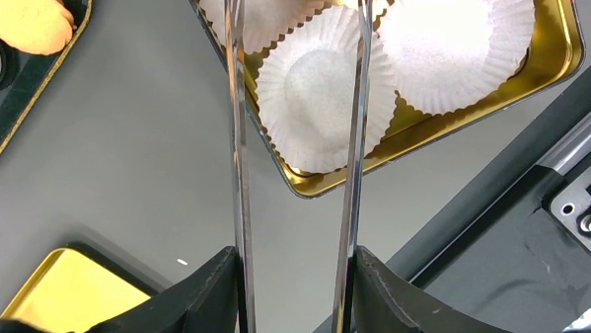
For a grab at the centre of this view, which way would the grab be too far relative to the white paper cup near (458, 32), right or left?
left
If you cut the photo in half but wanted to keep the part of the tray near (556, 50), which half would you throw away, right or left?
left
